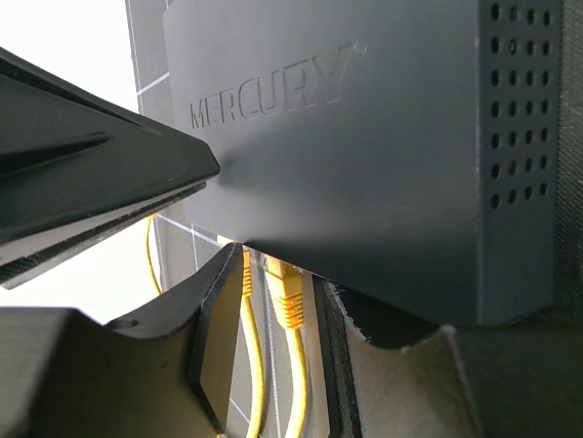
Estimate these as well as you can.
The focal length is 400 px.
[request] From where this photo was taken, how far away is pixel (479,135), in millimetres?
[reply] 63 mm
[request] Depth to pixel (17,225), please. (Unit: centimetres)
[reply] 10.3 cm
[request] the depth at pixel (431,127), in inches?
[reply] 2.7 in
